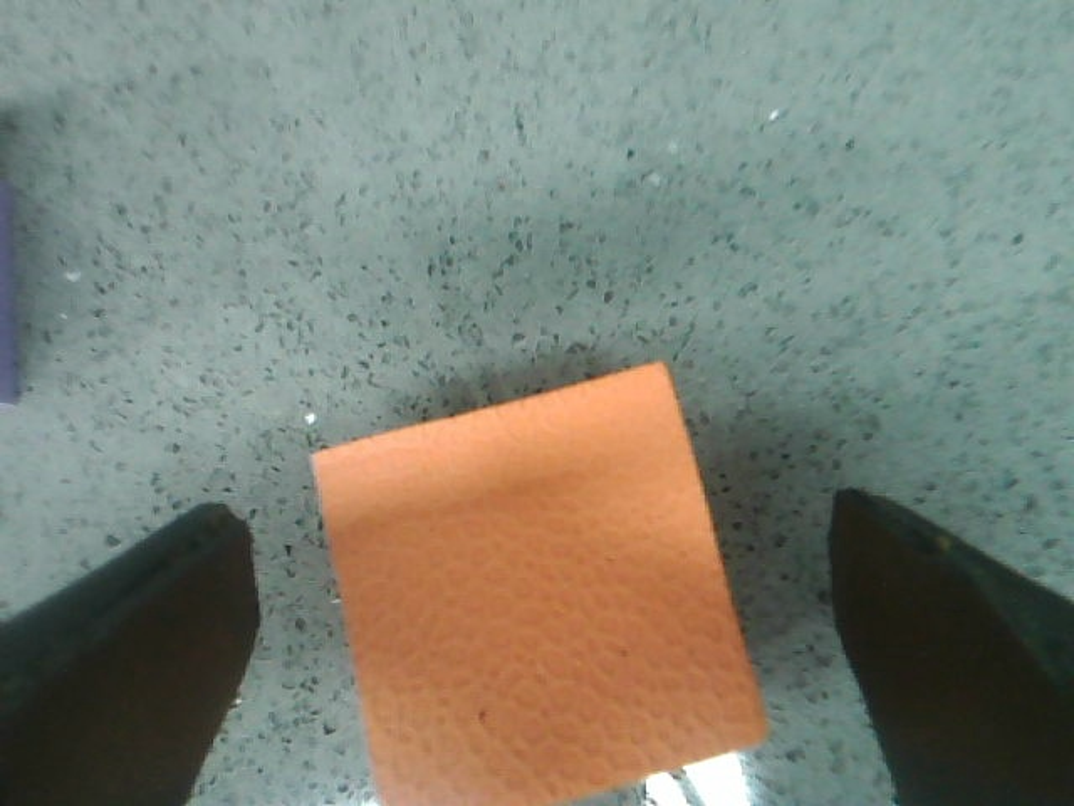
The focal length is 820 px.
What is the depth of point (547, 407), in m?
0.130
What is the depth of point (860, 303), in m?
0.195
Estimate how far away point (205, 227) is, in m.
0.204
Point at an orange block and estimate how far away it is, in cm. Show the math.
Position in the image: (542, 625)
Edges: (353, 648), (716, 553)
Span in the image = √((716 − 353)² + (648 − 553)²) = 375 px
Real span ≈ 5.6 cm
Depth = focal length × real span ÷ span in the image = 820 × 5.6 ÷ 375 = 12.2 cm
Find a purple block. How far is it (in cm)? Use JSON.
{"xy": [9, 373], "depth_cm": 19.4}
